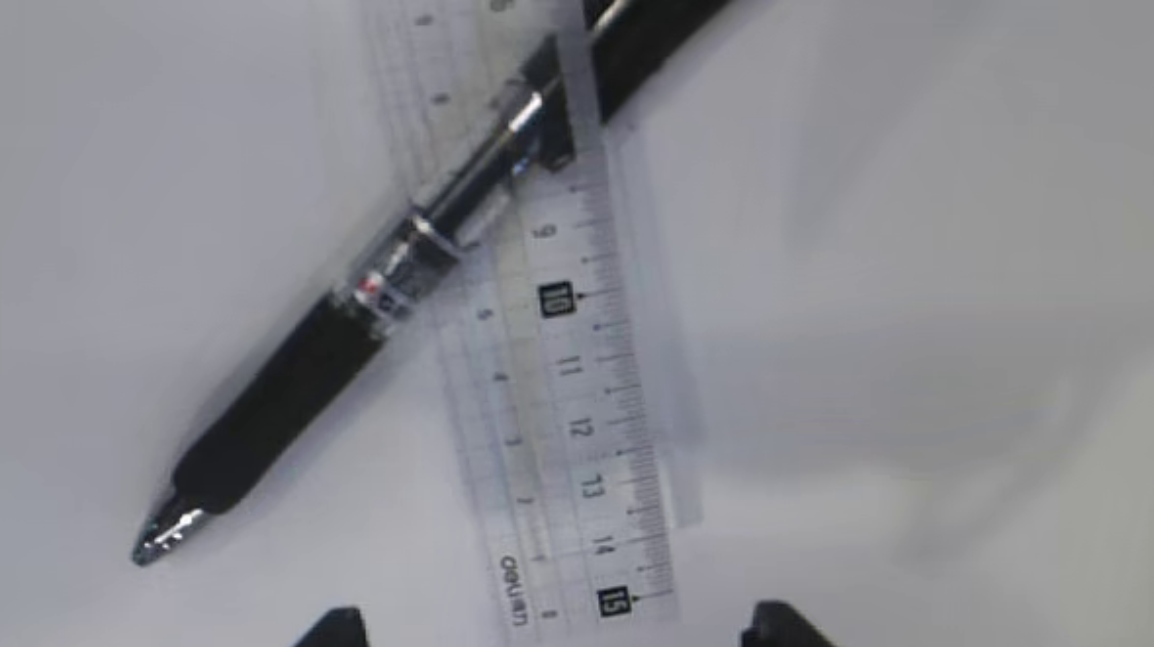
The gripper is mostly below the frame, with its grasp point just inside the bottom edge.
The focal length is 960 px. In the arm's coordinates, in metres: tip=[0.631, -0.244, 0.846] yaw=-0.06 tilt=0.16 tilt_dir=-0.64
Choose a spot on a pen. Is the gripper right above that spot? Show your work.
Pen: at (343, 333)
Going straight down, the gripper lands at: (517, 480)
Error right in the image ≈ -0.024 m
Error up in the image ≈ 0.024 m
Image right, in the arm's axes = (cos(yaw), sin(yaw)) = (cos(-0.06), sin(-0.06)) = (0.998, -0.060)
Image up, in the arm's axes = (-sin(yaw), cos(yaw)) = (0.060, 0.998)
Move = error right * image right + error up * image up = -0.024 * (0.998, -0.060) + 0.024 * (0.060, 0.998) = (-0.023, 0.025) m
Target = tip + move = (0.631, -0.244) + (-0.023, 0.025) = (0.608, -0.219) m
Distance to move = sqrt((-0.023)^2 + 0.025^2) = 0.034 m
Lined up (within 0.02 m)? 0.034 >= 0.02, so no
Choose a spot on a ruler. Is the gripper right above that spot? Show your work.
Ruler: at (532, 323)
Going straight down, the gripper lands at: (517, 480)
Error right in the image ≈ 0.004 m
Error up in the image ≈ 0.023 m
Image right, in the arm's axes = (cos(yaw), sin(yaw)) = (cos(-0.06), sin(-0.06)) = (0.998, -0.060)
Image up, in the arm's axes = (-sin(yaw), cos(yaw)) = (0.060, 0.998)
Move = error right * image right + error up * image up = 0.004 * (0.998, -0.060) + 0.023 * (0.060, 0.998) = (0.005, 0.023) m
Target = tip + move = (0.631, -0.244) + (0.005, 0.023) = (0.636, -0.221) m
Distance to move = sqrt(0.005^2 + 0.023^2) = 0.024 m
Lined up (within 0.02 m)? 0.024 >= 0.02, so no
